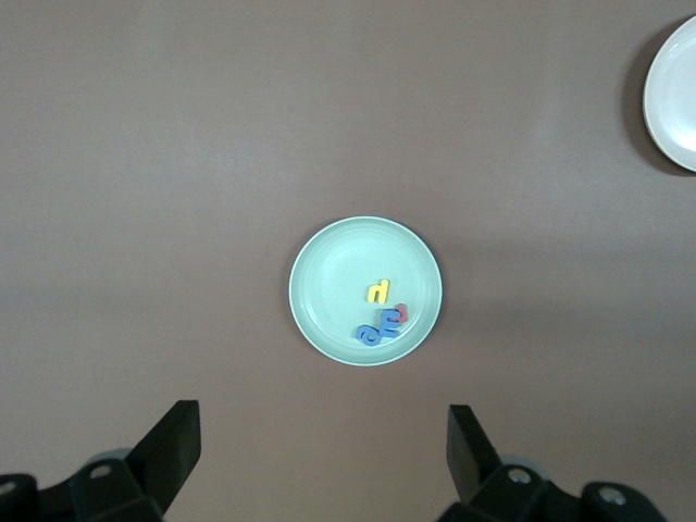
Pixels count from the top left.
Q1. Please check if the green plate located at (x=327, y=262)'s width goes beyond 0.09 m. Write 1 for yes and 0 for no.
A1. 1

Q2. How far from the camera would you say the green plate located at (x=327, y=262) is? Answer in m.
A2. 0.569 m.

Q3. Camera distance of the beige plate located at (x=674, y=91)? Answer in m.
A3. 0.534 m.

